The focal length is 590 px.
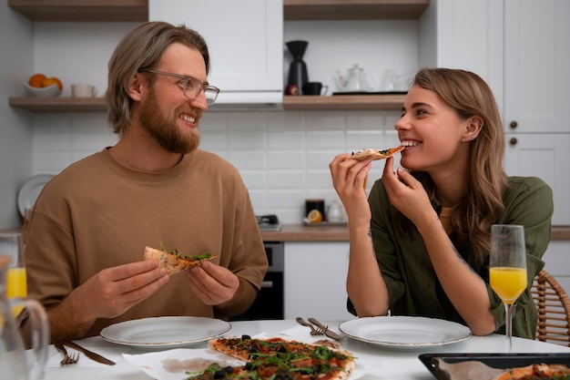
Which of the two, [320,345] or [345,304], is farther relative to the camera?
[345,304]

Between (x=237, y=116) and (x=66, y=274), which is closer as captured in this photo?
(x=66, y=274)

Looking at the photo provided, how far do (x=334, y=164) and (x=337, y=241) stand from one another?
1.52 meters

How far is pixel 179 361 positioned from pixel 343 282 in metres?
2.13

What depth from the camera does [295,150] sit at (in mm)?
3914

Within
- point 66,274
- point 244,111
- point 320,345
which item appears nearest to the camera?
point 320,345

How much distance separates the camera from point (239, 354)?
3.90 ft

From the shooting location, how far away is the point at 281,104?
3.62m

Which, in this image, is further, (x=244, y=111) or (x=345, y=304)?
(x=244, y=111)

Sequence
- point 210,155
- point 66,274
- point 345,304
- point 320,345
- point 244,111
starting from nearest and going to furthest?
point 320,345, point 66,274, point 210,155, point 345,304, point 244,111

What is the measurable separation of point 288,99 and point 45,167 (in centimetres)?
169

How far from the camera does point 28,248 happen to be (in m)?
1.72

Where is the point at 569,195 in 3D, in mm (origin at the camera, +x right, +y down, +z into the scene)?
(1690, 32, 3475)

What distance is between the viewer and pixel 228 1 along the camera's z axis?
11.4ft

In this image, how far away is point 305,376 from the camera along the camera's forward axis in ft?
3.41

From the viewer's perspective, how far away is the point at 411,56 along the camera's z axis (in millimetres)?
3898

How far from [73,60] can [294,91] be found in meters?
1.52

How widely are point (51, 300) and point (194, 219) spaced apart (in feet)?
1.62

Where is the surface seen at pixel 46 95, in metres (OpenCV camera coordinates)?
(-1.48, -0.59, 3.64)

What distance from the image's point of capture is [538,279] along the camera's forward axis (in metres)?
2.04

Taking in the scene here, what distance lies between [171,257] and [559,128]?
2813 mm

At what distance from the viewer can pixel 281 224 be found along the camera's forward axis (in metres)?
3.74

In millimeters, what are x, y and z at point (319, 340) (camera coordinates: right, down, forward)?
(81, 355, 1383)
